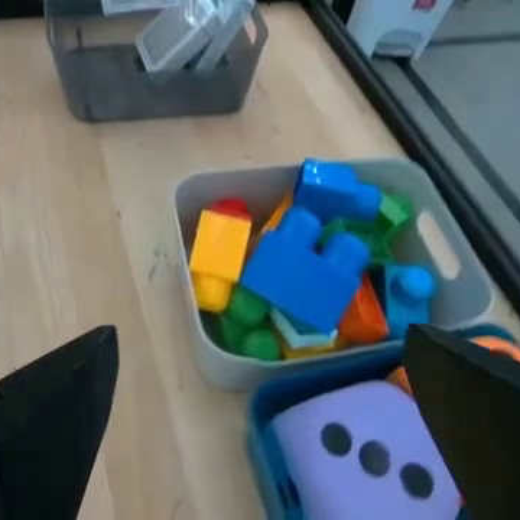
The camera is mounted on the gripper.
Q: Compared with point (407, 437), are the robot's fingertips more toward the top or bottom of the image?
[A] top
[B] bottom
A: A
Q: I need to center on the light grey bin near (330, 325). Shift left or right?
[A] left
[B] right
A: B
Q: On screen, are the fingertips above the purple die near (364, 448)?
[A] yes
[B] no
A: A
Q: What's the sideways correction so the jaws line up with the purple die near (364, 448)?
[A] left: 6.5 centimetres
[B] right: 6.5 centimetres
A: B
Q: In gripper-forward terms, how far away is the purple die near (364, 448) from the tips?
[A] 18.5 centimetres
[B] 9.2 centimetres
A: B
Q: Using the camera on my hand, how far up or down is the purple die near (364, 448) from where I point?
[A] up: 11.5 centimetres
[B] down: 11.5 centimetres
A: B
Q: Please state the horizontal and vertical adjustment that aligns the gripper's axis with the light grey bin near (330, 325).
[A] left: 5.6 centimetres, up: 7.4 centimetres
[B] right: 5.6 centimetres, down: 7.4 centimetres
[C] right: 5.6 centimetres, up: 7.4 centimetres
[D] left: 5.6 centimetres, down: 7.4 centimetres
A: B
